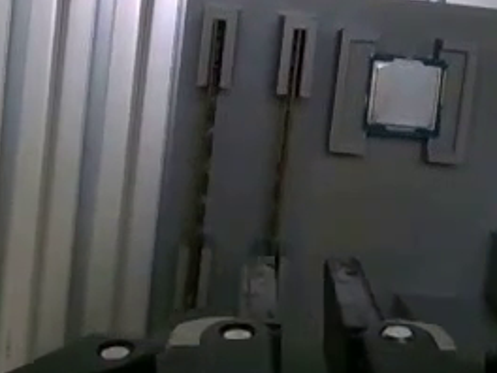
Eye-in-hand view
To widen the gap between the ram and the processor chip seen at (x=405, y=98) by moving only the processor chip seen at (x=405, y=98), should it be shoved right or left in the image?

Right

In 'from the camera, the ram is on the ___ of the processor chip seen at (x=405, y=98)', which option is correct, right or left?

Left

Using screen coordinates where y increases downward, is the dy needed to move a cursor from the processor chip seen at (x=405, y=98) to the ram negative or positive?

Positive

